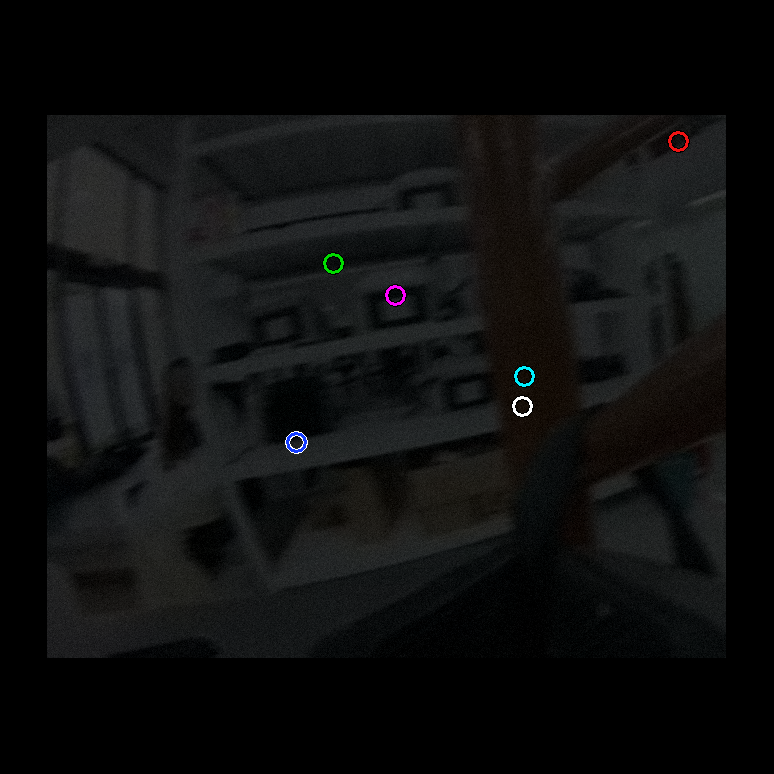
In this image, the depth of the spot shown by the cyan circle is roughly 0.10 meters.
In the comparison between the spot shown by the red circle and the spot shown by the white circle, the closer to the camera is the spot shown by the white circle.
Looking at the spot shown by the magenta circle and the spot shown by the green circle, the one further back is the spot shown by the green circle.
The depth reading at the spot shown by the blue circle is 1.58 meters.
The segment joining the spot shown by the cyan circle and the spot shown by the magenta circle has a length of 1.29 meters.
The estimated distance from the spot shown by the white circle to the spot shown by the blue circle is 1.55 meters.
